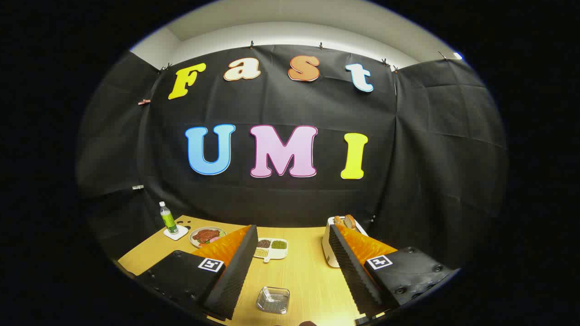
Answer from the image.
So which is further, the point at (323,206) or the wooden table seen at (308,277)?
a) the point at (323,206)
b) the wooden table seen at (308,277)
a

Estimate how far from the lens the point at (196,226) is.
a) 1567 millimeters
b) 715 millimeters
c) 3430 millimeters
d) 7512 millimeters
b

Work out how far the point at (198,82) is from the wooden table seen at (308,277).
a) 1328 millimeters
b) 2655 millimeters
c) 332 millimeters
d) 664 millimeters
a

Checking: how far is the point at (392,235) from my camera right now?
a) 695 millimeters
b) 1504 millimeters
a

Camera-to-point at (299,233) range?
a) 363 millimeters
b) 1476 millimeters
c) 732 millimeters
c

